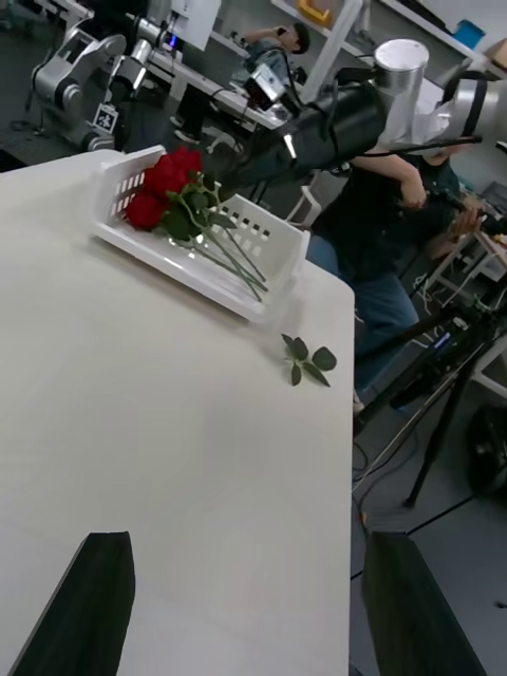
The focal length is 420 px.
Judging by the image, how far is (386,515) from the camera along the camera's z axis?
1.643m

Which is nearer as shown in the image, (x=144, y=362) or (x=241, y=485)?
(x=241, y=485)

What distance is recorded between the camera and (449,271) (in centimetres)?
444.2

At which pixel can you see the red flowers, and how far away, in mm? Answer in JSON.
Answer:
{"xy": [168, 188], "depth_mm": 720}

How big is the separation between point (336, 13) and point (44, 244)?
569.3cm

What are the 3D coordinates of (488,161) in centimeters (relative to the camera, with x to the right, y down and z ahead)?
(308.0, -230.5, 532.1)

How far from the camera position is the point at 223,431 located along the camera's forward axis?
1.706ft

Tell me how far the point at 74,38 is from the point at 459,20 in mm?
4899

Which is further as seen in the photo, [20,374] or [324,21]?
[324,21]

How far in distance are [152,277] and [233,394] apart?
25.9cm

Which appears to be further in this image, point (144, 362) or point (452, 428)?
point (452, 428)

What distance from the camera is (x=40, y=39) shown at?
4.173 meters

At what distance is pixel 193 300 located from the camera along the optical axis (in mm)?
705

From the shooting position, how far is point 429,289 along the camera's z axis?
4138 mm

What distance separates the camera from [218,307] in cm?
72.3

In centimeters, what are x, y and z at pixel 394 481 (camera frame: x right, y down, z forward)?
(62.9, 62.9, 181.2)

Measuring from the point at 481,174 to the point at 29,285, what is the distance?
20.532 feet

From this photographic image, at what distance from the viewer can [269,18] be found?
495.0 centimetres
